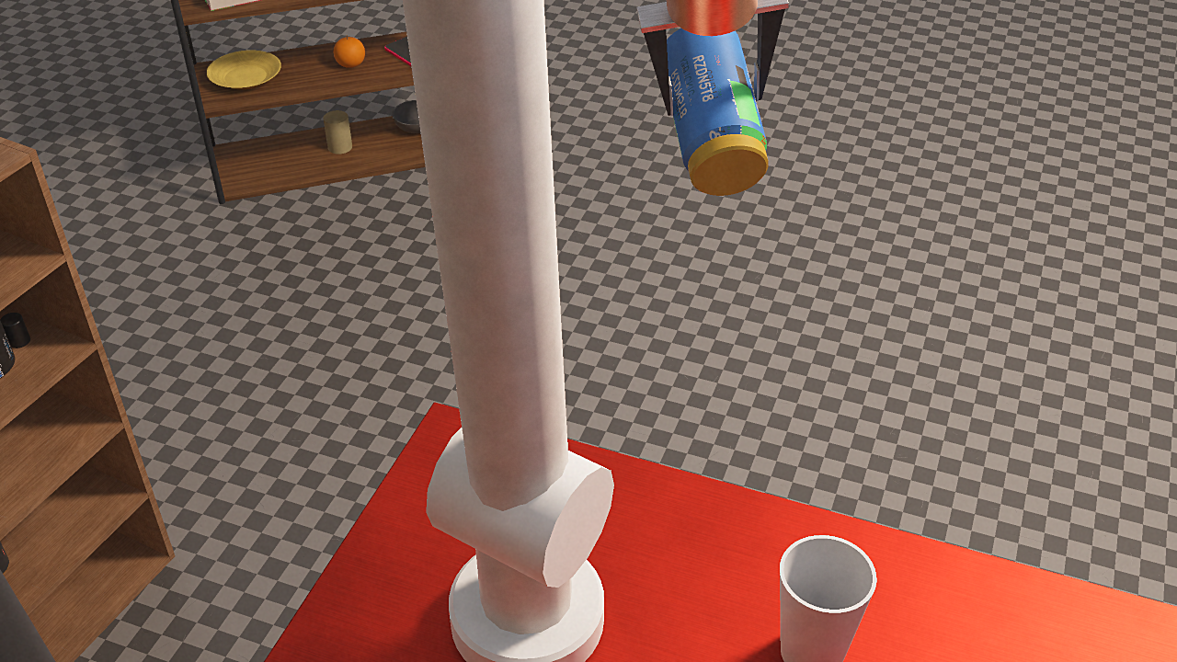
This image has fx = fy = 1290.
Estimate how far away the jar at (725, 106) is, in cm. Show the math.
Actual size ≈ 6.4 cm
Endpoints: (674, 118), (755, 100)
Size in pixels = √((755 - 674)² + (118 - 100)²) = 83 px
Distance from the camera = focal length × actual size / size in pixels = 1290 × 6.4 / 83 = 99.5 cm
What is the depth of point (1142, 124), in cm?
292.4
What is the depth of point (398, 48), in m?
2.735
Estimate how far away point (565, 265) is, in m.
2.547
